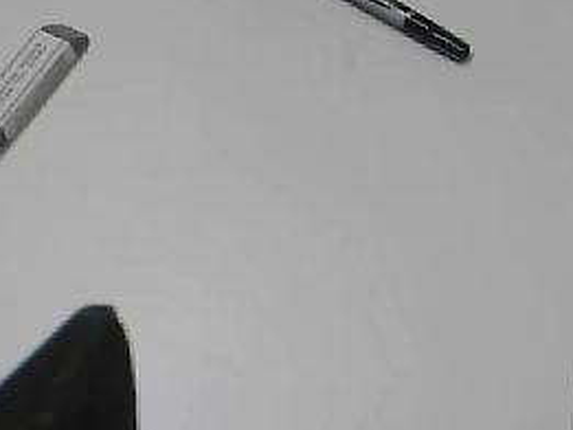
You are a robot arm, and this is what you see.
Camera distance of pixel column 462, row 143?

About 40.0 cm from the camera.

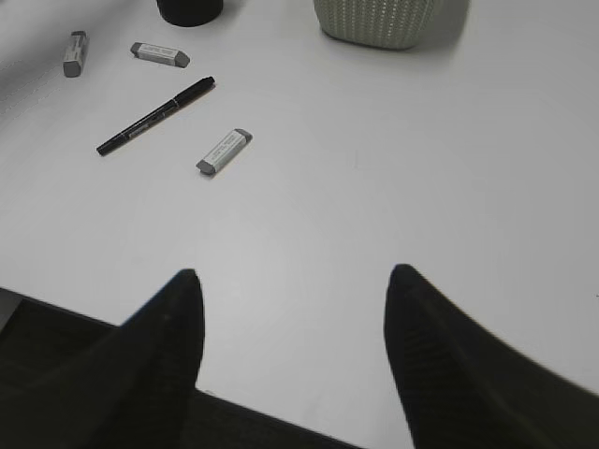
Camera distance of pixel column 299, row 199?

About 41.1 cm from the camera.

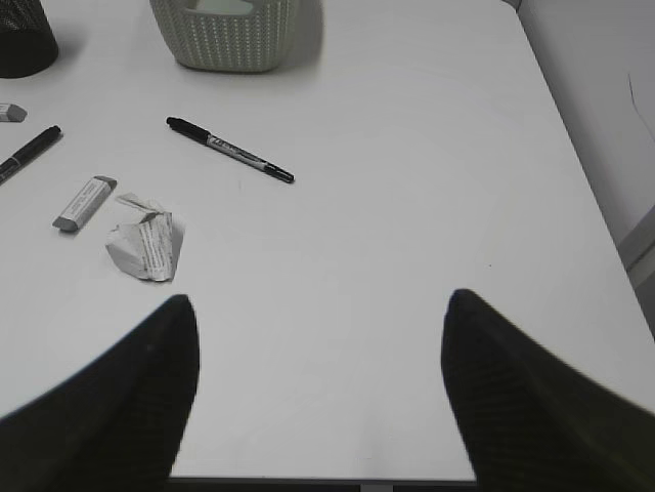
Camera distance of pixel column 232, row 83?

About 52.8 cm from the camera.

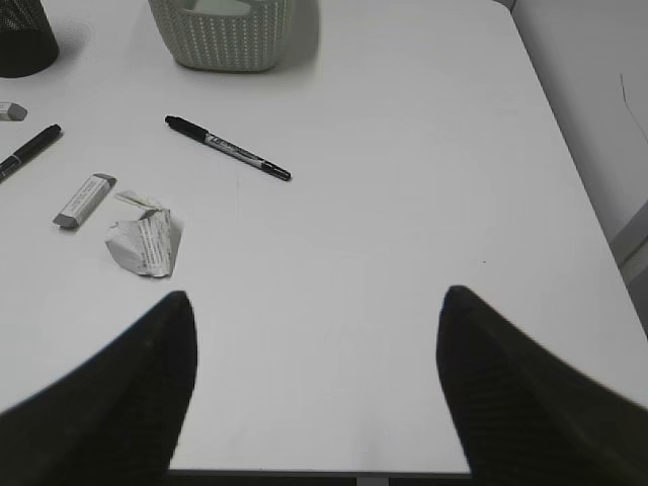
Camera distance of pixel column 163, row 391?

About 9.8 cm from the camera.

